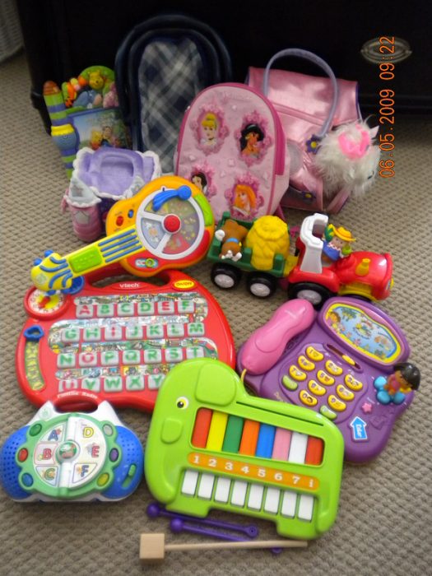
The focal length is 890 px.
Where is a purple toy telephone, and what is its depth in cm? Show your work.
Position in the image: (331, 366)
Endpoints: (265, 325), (400, 412)
Size in pixels = sqrt((400 - 265)**2 + (412 - 325)**2) = 161 px
Actual size ~ 23.2 cm
Depth = focal length * actual size / size in pixels = 890 * 23.2 / 161 = 128.2 cm
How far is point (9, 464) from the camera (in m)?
1.178
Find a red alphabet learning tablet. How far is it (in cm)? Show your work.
Position in the image: (116, 341)
Endpoints: (17, 362), (225, 318)
Size in pixels = sqrt((225 - 17)**2 + (362 - 318)**2) = 213 px
Actual size ~ 31.3 cm
Depth = focal length * actual size / size in pixels = 890 * 31.3 / 213 = 130.8 cm
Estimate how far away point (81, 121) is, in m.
1.494
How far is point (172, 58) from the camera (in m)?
1.431
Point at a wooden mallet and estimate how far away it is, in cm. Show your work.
Position in the image: (160, 547)
Endpoints: (140, 547), (306, 542)
Size in pixels = sqrt((306 - 140)**2 + (547 - 542)**2) = 166 px
Actual size ~ 21.8 cm
Depth = focal length * actual size / size in pixels = 890 * 21.8 / 166 = 116.9 cm
